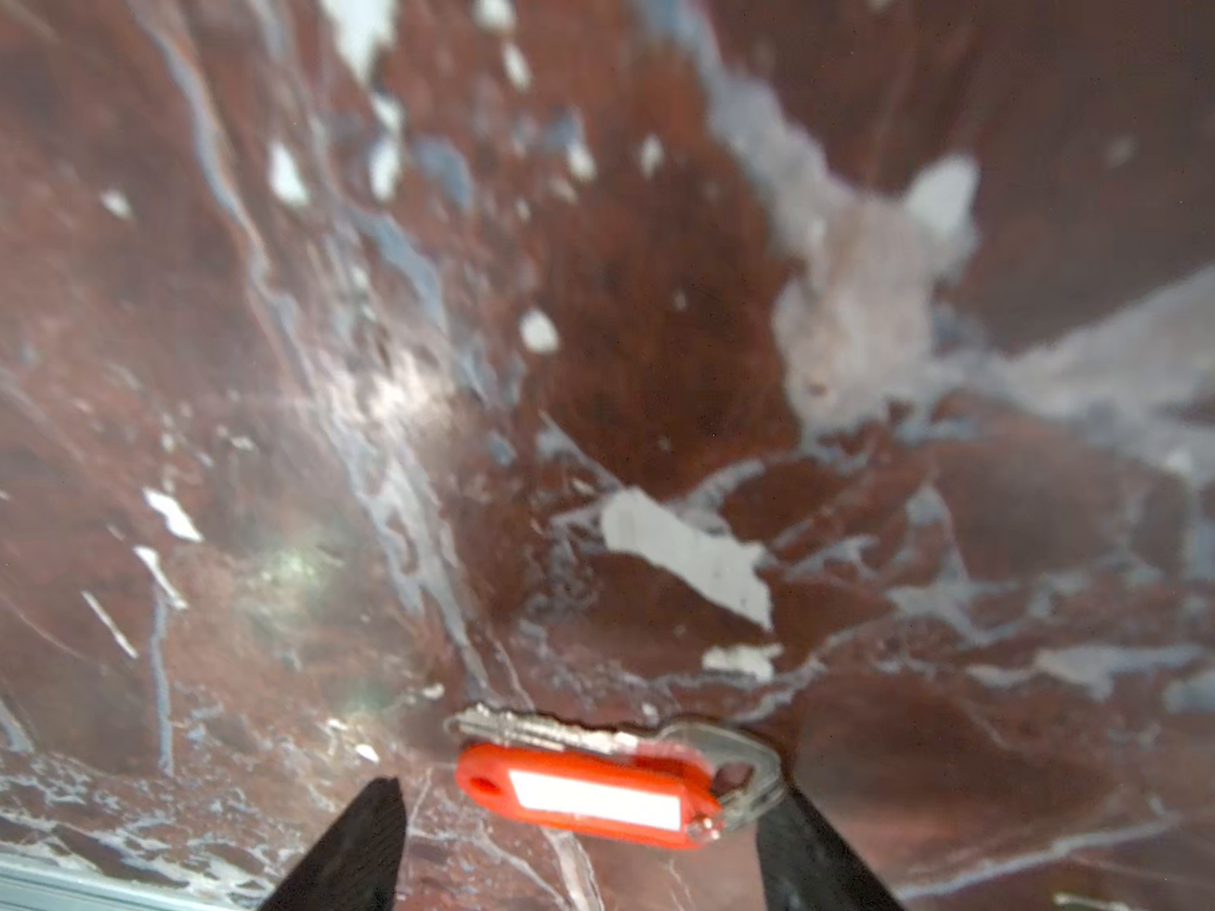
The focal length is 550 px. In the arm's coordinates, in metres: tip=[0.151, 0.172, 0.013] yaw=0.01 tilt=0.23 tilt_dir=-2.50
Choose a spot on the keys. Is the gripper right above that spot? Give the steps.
Keys: at (590, 797)
Where the gripper would land: (569, 790)
Offset right in the image ≈ 0.003 m
Offset up in the image ≈ -0.001 m
Image right, in the arm's axes = (cos(yaw), sin(yaw)) = (cos(0.01), sin(0.01)) = (1.000, 0.010)
Image up, in the arm's axes = (-sin(yaw), cos(yaw)) = (-0.010, 1.000)
Move = offset right × image right + offset up × image up = 0.003 × (1.000, 0.010) + (-0.001) × (-0.010, 1.000) = (0.003, -0.001) m
Target = tip + move = (0.151, 0.172) + (0.003, -0.001) = (0.154, 0.171) m
Length of the move = √(0.003² + (-0.001)²) = 0.003 m
Lined up (within 0.02 m)? 0.003 < 0.02, so yes
